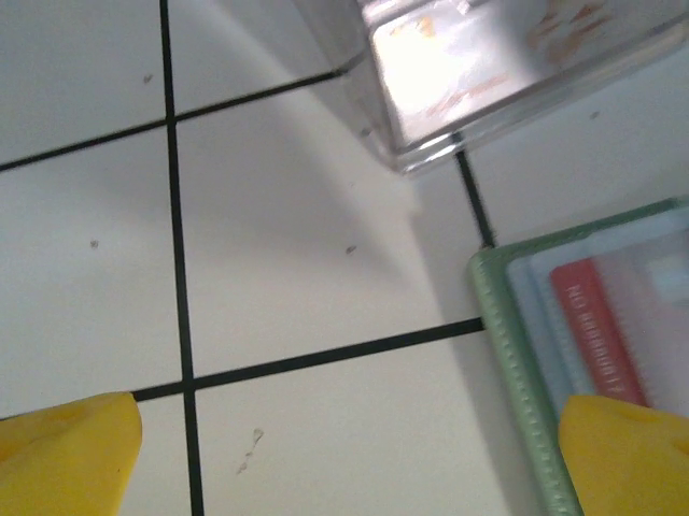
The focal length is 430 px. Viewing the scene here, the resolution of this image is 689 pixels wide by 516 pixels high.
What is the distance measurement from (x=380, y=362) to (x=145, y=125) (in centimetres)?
12.8

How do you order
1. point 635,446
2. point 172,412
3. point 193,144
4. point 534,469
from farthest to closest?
1. point 193,144
2. point 172,412
3. point 534,469
4. point 635,446

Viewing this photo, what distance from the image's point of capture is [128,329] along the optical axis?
0.461 feet

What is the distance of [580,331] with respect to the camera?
4.24 inches

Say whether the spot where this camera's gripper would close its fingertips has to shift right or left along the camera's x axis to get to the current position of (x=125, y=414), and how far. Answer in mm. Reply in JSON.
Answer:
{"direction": "left", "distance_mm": 47}

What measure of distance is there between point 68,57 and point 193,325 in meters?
0.139

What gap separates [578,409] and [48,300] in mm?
166

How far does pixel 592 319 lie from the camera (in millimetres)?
108

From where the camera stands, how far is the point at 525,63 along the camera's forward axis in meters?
0.128

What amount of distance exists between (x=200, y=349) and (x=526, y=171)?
118mm

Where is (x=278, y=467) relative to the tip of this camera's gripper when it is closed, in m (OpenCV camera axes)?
(-0.020, 0.025, 0.027)

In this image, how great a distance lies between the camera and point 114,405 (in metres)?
0.085

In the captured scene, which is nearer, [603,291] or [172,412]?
[603,291]

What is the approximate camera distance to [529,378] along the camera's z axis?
0.113 meters

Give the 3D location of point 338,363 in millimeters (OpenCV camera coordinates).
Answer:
(-1, 31, 126)

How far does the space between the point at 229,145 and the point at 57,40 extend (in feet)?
0.354

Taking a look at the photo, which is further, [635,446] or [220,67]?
[220,67]

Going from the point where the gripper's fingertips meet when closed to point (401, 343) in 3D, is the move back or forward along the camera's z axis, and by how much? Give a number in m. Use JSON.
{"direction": "forward", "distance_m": 0.031}

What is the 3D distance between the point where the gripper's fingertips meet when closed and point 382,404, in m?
0.030

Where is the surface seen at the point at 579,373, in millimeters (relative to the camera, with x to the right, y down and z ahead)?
(59, 28, 106)

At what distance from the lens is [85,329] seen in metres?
0.143

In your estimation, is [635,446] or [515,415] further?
[515,415]

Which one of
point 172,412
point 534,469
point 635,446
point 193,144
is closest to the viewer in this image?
point 635,446

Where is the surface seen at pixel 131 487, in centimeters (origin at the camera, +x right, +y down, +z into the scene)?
(-6.3, 6.8, 12.5)

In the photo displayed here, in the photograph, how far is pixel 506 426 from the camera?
0.373 feet

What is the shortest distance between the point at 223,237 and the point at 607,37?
137 mm

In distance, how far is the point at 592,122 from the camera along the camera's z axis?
13.5 cm
